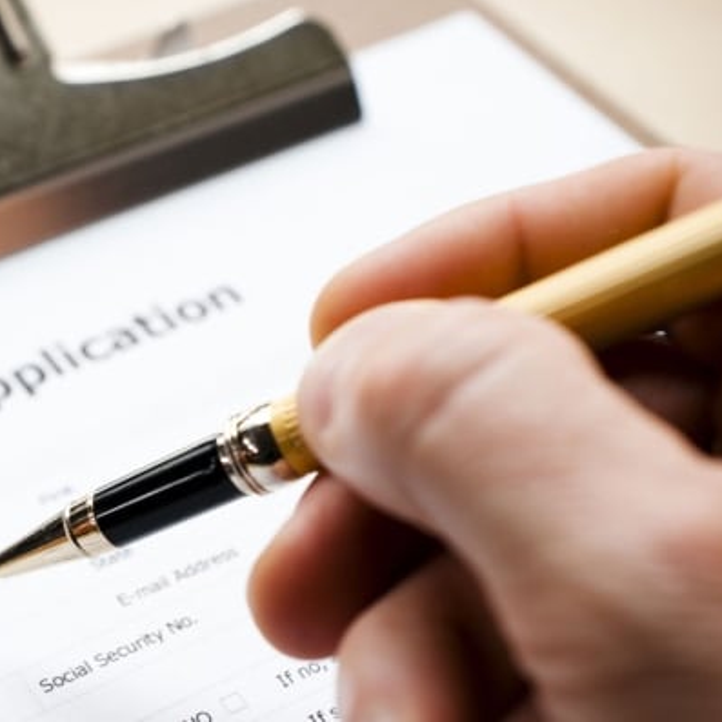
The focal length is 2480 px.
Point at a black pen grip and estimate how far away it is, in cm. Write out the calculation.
Position in the image: (164, 493)
Edges: (97, 522), (222, 468)
Size in the image = sqrt((222 - 97)**2 + (522 - 468)**2) = 136 px
Actual size ~ 1.9 cm
Distance from the camera = focal length * actual size / size in the image = 2480 * 1.9 / 136 = 34.6 cm
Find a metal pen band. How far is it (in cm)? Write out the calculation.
Position in the image: (253, 453)
Edges: (240, 413), (266, 493)
Size in the image = sqrt((266 - 240)**2 + (493 - 413)**2) = 84 px
Actual size ~ 1.1 cm
Distance from the camera = focal length * actual size / size in the image = 2480 * 1.1 / 84 = 32.5 cm
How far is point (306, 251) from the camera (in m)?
0.424
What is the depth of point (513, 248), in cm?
35.3
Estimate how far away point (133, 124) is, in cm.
44.3
